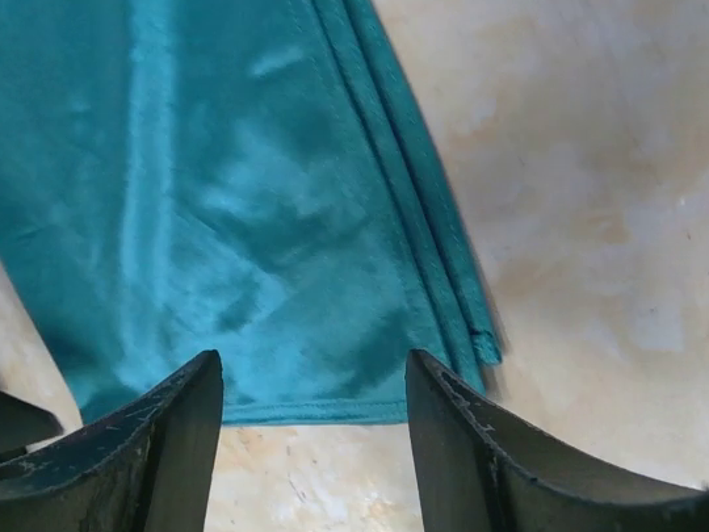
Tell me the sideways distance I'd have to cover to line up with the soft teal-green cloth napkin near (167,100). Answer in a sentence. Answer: It's 2.0 inches to the left.
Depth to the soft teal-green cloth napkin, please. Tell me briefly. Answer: Roughly 7.7 inches from the viewpoint.
